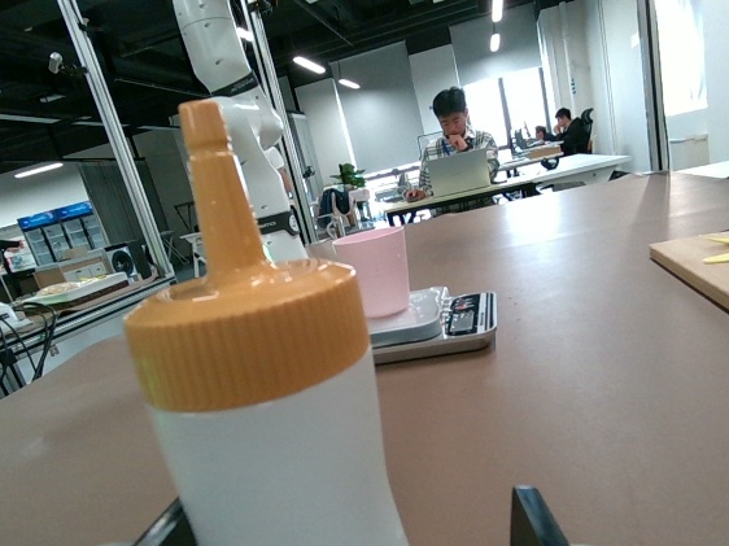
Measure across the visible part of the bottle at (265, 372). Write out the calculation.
True size ≈ 4.9 cm
Opposite edges: (146, 399), (369, 349)
Size in pixels = √((369 - 146)² + (399 - 349)²) = 229 px
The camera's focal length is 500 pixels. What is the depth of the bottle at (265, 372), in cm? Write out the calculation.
Depth = focal length × true size / size in pixels = 500 × 4.9 / 229 = 10.7 cm
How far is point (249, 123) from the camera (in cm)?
101.0
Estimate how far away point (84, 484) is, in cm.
39.1
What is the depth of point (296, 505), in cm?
10.9
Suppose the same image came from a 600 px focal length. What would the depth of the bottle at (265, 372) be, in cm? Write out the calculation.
Depth = focal length × true size / size in pixels = 600 × 4.9 / 229 = 12.8 cm
